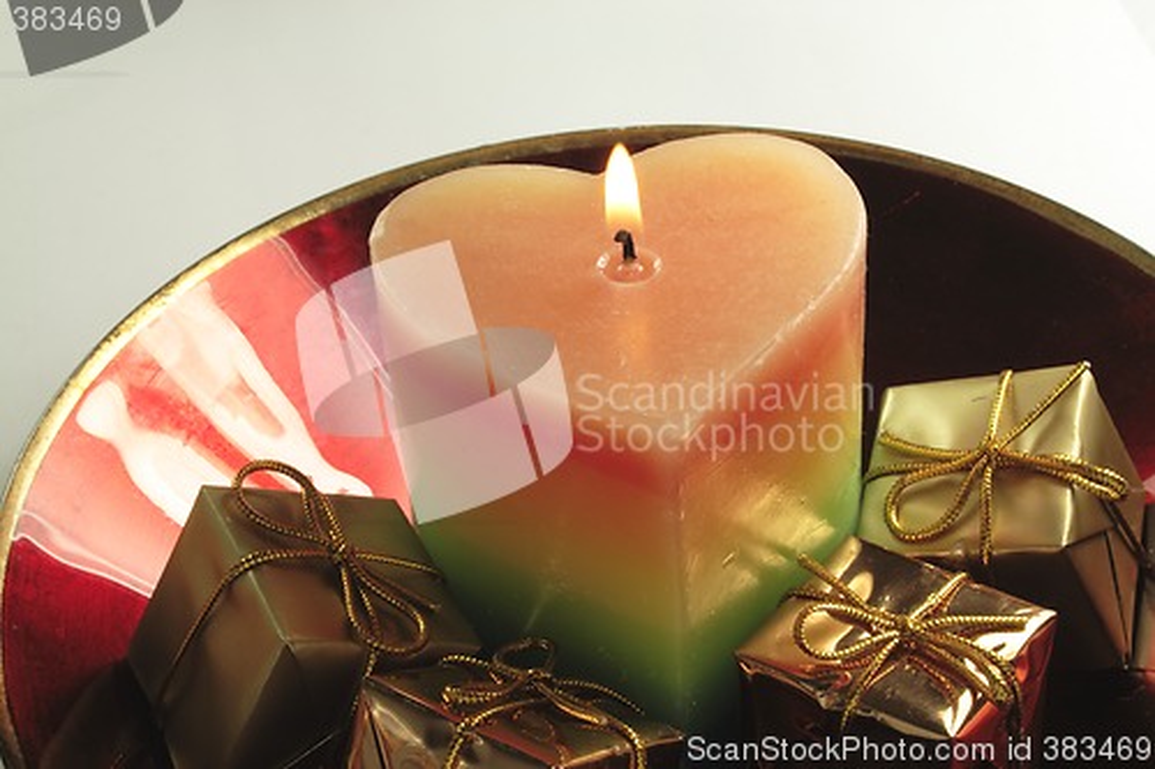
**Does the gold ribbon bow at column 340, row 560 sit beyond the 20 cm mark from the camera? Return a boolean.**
true

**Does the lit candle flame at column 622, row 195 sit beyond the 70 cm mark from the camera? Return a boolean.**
false

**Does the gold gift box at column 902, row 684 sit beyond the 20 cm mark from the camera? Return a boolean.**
true

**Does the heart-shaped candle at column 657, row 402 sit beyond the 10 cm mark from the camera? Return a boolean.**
true

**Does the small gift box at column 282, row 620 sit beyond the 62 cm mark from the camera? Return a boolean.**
false

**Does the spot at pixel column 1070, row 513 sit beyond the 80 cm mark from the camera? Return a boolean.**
false

